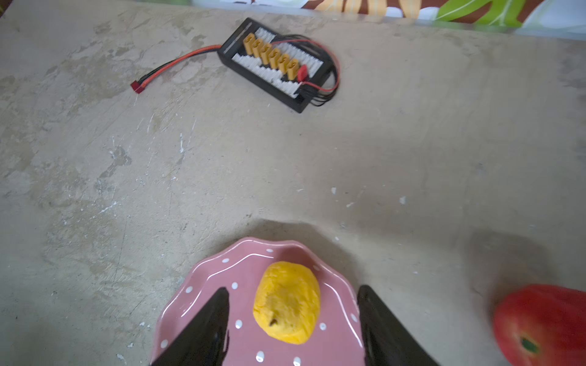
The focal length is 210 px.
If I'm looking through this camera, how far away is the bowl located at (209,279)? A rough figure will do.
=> Close to 20cm.
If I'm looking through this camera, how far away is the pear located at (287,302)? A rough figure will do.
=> Close to 15cm.
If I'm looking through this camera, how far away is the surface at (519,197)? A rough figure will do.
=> Close to 21cm.
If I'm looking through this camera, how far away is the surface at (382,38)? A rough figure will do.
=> Close to 28cm.
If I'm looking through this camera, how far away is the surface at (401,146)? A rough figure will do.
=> Close to 23cm.
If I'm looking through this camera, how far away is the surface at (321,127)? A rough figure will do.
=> Close to 25cm.
